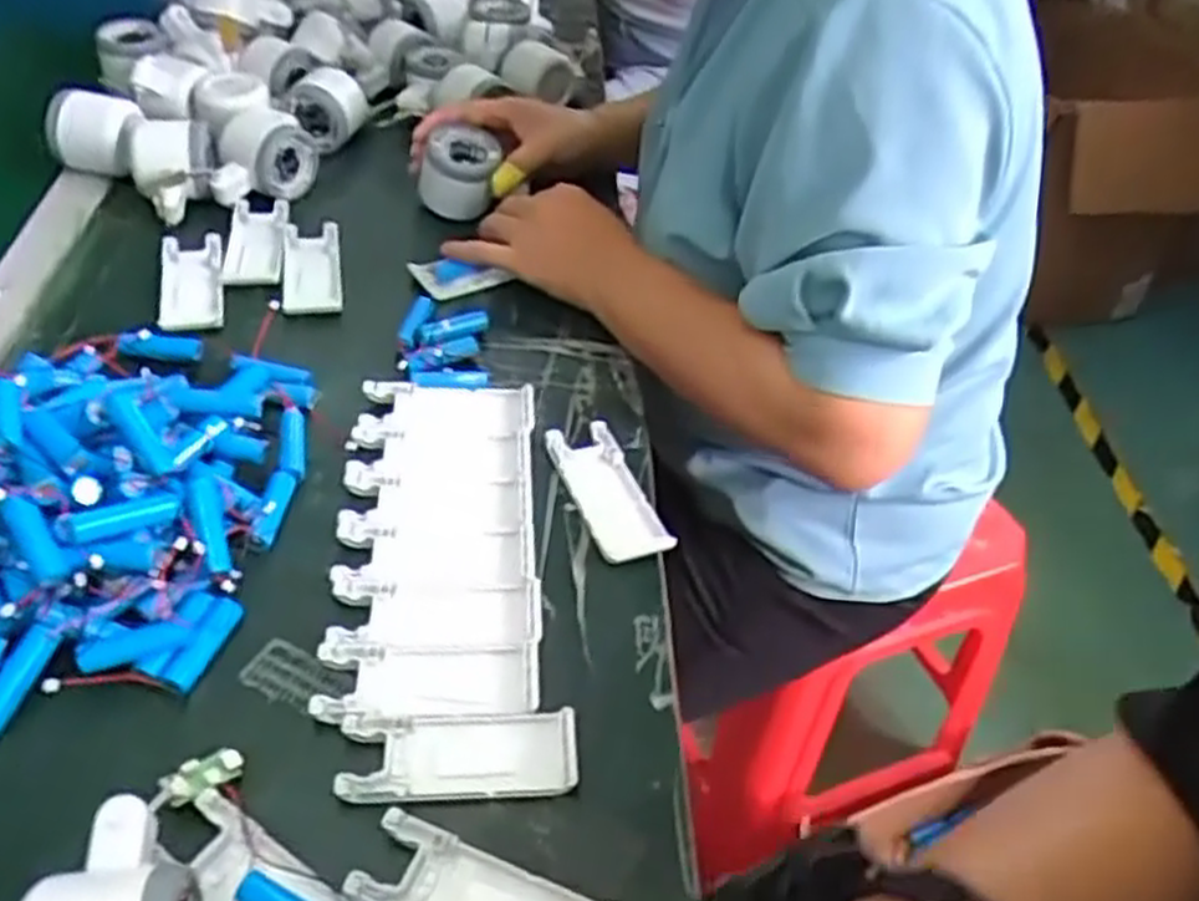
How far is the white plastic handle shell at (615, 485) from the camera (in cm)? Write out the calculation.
Edge pixels: (556, 429), (635, 560)
Physical span: about 8.9 cm
Apparent span = sqrt((635 - 556)^2 + (560 - 429)^2) = 153 px
Focal length: about 980 px
Distance = focal length * physical span / apparent span = 980 * 8.9 / 153 = 57.0 cm
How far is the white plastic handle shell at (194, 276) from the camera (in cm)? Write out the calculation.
Edge pixels: (207, 233), (207, 329)
Physical span: about 6.7 cm
Apparent span = 329 - 233 = 96 px
Distance = focal length * physical span / apparent span = 980 * 6.7 / 96 = 68.4 cm
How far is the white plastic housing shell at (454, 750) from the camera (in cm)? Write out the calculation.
Edge pixels: (335, 776), (578, 766)
Physical span: about 11.0 cm
Apparent span = sqrt((578 - 335)^2 + (776 - 766)^2) = 243 px
Distance = focal length * physical span / apparent span = 980 * 11.0 / 243 = 44.4 cm
